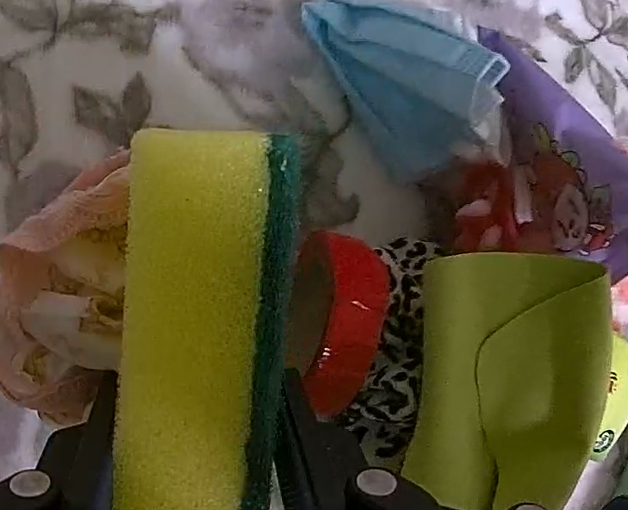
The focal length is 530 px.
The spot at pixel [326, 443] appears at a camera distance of 92 millimeters.
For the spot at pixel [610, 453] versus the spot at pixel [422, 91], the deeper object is the spot at pixel [610, 453].
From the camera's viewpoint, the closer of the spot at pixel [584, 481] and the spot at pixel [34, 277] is the spot at pixel [34, 277].
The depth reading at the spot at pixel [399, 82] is 175 millimeters.
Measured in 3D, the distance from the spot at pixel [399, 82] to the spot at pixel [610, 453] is 213 millimeters.
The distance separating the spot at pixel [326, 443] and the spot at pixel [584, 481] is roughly 207 millimeters.
